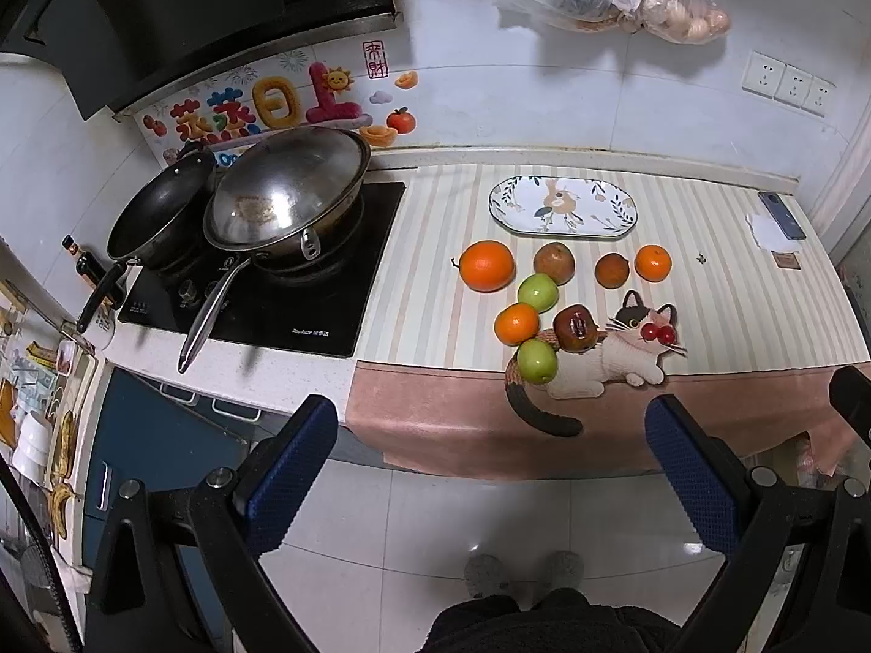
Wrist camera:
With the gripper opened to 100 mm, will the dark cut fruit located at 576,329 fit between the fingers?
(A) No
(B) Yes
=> B
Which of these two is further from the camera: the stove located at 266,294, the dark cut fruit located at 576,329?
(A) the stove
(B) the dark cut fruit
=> A
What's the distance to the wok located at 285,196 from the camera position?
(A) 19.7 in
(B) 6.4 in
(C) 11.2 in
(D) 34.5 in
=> A
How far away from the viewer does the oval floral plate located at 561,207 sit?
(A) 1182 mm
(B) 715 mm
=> B
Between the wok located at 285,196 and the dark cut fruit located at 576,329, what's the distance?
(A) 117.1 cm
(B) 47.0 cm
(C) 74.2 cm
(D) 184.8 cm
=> B
